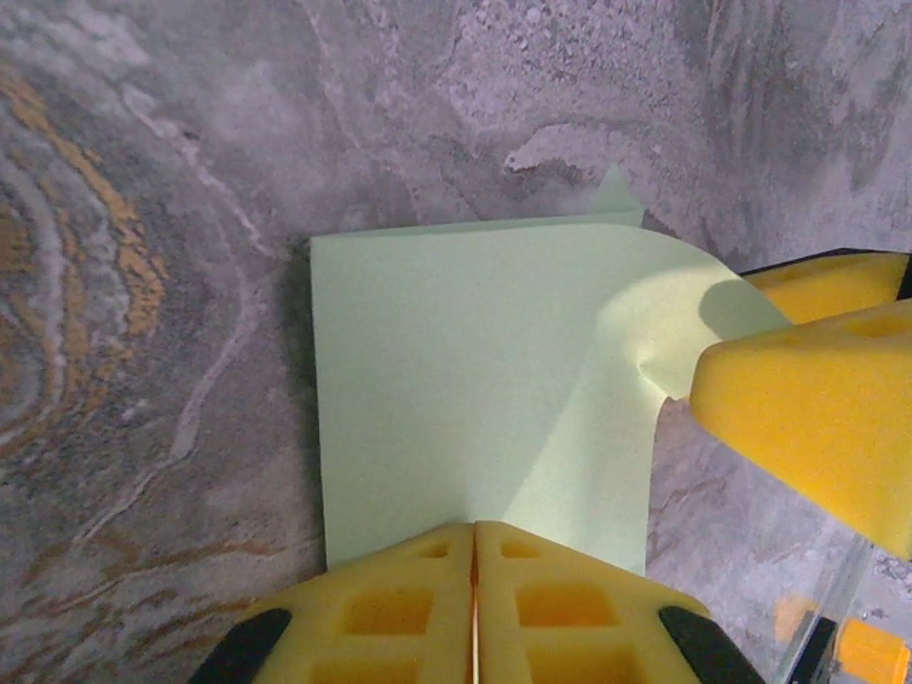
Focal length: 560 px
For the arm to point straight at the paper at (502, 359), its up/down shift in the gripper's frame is 3.0cm up.
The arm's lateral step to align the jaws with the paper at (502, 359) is 0.5cm right.
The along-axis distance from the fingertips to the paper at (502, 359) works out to 1.2cm.
